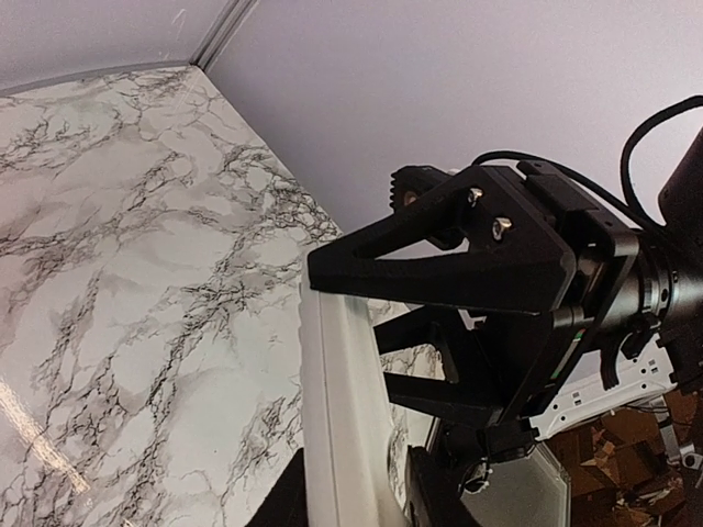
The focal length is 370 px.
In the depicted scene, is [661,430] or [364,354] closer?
[364,354]

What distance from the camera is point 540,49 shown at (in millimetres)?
412

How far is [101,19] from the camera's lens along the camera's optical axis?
0.329 m

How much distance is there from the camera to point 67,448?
20.3cm

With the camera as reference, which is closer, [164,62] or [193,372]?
[193,372]

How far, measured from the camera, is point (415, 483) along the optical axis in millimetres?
72

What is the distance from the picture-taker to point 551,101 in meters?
0.441

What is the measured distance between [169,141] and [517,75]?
0.489 m

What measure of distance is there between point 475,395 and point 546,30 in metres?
0.510

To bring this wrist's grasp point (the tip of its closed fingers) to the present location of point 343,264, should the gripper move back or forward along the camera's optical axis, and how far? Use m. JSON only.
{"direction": "forward", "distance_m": 0.023}

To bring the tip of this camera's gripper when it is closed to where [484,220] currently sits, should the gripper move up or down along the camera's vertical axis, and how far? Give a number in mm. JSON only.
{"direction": "up", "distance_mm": 71}

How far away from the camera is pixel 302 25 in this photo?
0.512 m

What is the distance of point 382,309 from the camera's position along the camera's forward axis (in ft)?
1.894

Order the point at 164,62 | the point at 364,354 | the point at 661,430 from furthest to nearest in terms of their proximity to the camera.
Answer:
the point at 661,430 > the point at 164,62 > the point at 364,354

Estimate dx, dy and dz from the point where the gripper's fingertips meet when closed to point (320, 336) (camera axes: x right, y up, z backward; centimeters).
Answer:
(-1.2, 3.5, -0.9)

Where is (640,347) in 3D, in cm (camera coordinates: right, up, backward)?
(12.3, -3.3, -12.7)

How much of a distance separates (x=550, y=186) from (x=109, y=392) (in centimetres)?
33.4

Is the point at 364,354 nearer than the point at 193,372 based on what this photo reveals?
Yes

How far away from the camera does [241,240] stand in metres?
0.444

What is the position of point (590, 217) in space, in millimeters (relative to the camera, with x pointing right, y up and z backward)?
(75, 17, -103)

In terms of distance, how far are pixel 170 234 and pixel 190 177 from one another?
100mm

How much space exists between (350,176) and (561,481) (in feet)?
2.870

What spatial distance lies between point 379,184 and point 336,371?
0.534m

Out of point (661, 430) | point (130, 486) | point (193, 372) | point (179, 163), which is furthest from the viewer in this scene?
point (661, 430)

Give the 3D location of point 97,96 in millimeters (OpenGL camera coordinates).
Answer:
(-346, 232, -370)

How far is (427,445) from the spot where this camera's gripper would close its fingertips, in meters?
0.454

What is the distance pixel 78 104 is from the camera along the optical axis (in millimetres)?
344
